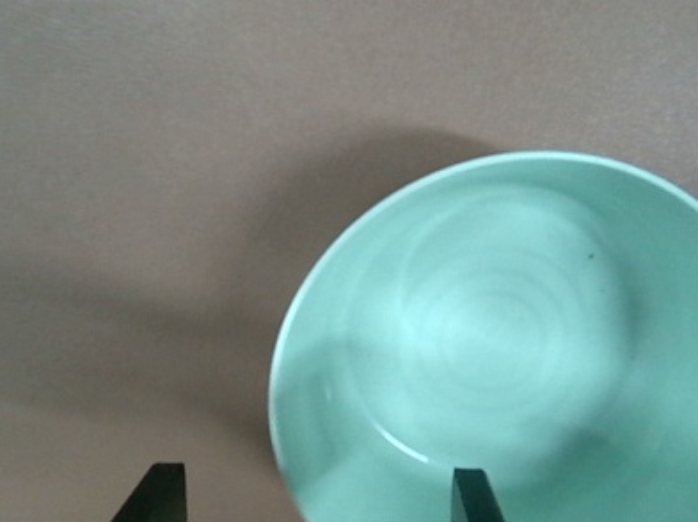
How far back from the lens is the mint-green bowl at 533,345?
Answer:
around 20.3 centimetres
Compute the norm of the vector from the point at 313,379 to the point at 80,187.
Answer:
around 8.5 centimetres
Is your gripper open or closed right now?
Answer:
My gripper is open.
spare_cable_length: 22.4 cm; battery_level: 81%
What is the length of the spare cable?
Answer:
The spare cable is 22.4 cm long.
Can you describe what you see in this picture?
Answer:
A round, mint-green bowl sits on a plain brownish surface, partly cut off by the frame, with two dark gripper tips at the bottom edge.
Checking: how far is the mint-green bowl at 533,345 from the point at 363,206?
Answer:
around 6.5 centimetres
